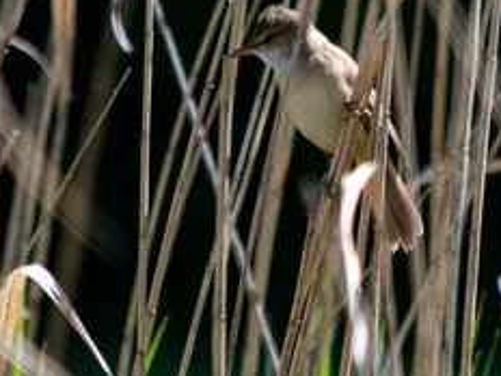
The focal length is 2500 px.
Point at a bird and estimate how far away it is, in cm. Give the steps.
Location: (329, 109)
Opposite edges: (264, 9), (417, 240)
Apparent size = √((417 − 264)² + (240 − 9)²) = 277 px
Real size ≈ 16.0 cm
Depth = focal length × real size / apparent size = 2500 × 16.0 / 277 = 144.4 cm
